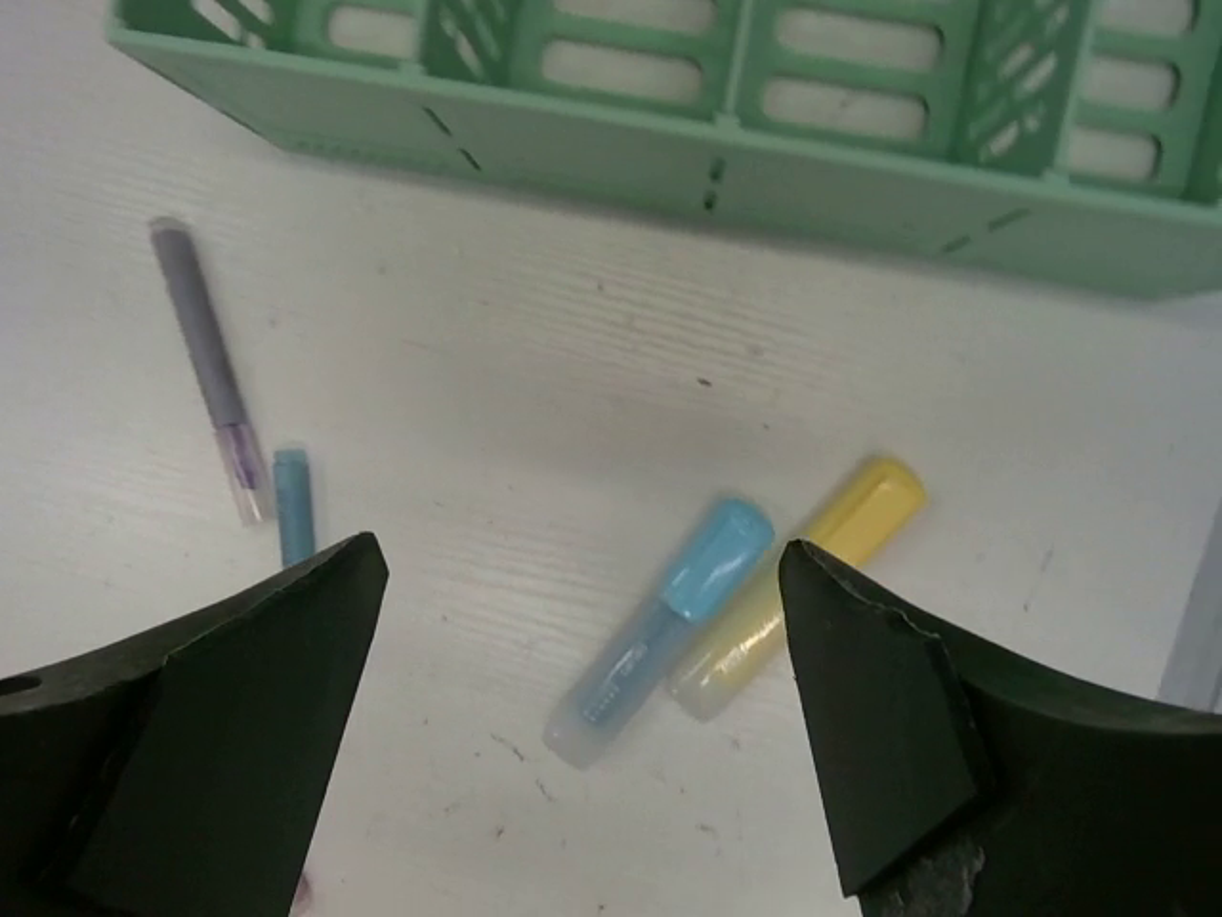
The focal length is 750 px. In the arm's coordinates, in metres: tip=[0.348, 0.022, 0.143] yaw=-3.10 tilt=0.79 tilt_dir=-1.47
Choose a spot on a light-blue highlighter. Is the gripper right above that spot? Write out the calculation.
Light-blue highlighter: at (732, 539)
Going straight down, the gripper lands at: (617, 481)
Error right in the image ≈ 0.042 m
Error up in the image ≈ -0.020 m
Image right, in the arm's axes = (cos(yaw), sin(yaw)) = (cos(-3.10), sin(-3.10)) = (-0.999, -0.042)
Image up, in the arm's axes = (-sin(yaw), cos(yaw)) = (0.042, -0.999)
Move = error right × image right + error up × image up = 0.042 × (-0.999, -0.042) + (-0.020) × (0.042, -0.999) = (-0.043, 0.018) m
Target = tip + move = (0.348, 0.022) + (-0.043, 0.018) = (0.305, 0.040) m
Length of the move = √((-0.043)² + 0.018²) = 0.047 m
Lined up (within 0.02 m)? 0.047 ≥ 0.02, so no
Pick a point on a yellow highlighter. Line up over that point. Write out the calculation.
Yellow highlighter: at (884, 495)
Going straight down, the gripper lands at: (617, 481)
Error right in the image ≈ 0.095 m
Error up in the image ≈ -0.003 m
Image right, in the arm's axes = (cos(yaw), sin(yaw)) = (cos(-3.10), sin(-3.10)) = (-0.999, -0.042)
Image up, in the arm's axes = (-sin(yaw), cos(yaw)) = (0.042, -0.999)
Move = error right × image right + error up × image up = 0.095 × (-0.999, -0.042) + (-0.003) × (0.042, -0.999) = (-0.095, -0.001) m
Target = tip + move = (0.348, 0.022) + (-0.095, -0.001) = (0.253, 0.021) m
Length of the move = √((-0.095)² + (-0.001)²) = 0.095 m
Lined up to begin with (within 0.02 m)? 0.095 ≥ 0.02, so no
